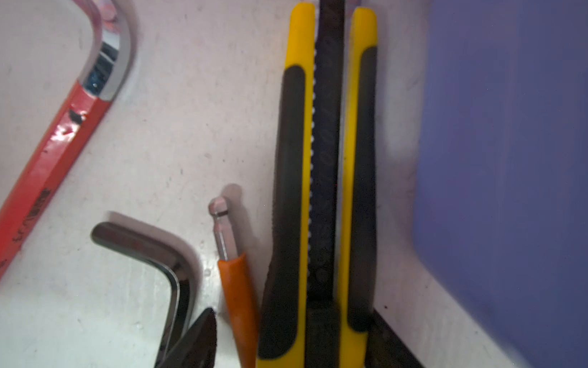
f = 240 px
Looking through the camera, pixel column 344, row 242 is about 3.0 inches away.
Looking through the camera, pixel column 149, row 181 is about 3.8 inches away.
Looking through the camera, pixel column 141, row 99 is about 3.6 inches away.
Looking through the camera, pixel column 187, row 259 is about 3.9 inches away.
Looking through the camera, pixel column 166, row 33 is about 3.5 inches away.
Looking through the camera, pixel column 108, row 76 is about 3.3 inches away.
